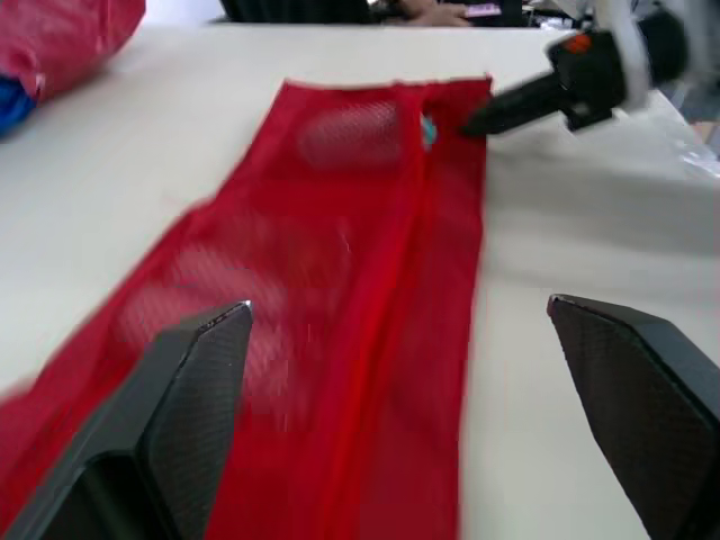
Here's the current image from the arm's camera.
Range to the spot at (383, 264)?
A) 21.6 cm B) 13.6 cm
A
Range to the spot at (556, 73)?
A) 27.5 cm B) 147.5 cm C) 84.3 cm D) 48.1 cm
A
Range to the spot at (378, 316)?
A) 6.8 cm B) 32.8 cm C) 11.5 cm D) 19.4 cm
D
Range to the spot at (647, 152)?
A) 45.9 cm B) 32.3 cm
B
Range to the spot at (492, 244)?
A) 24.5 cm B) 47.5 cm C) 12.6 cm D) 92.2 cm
A
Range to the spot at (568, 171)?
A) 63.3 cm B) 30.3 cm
B
